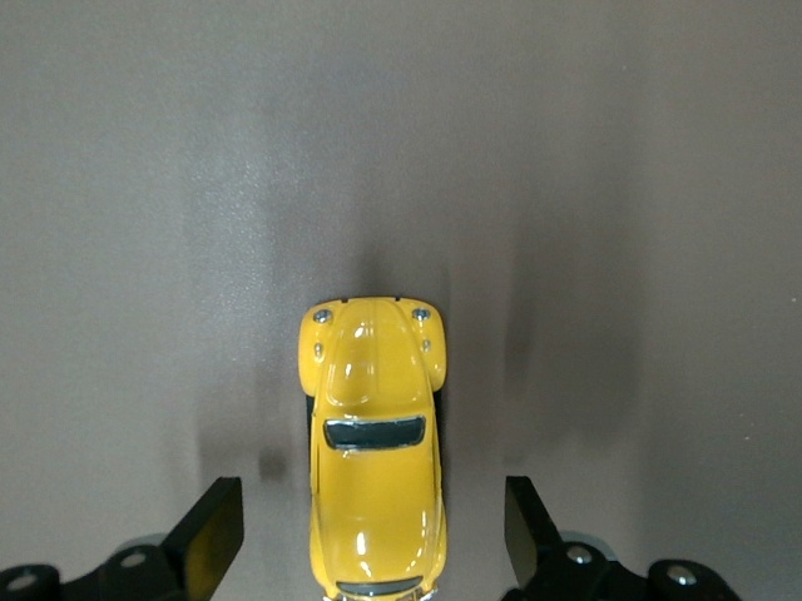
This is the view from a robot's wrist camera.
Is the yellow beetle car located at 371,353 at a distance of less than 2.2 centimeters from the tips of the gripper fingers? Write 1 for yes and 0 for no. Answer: 0
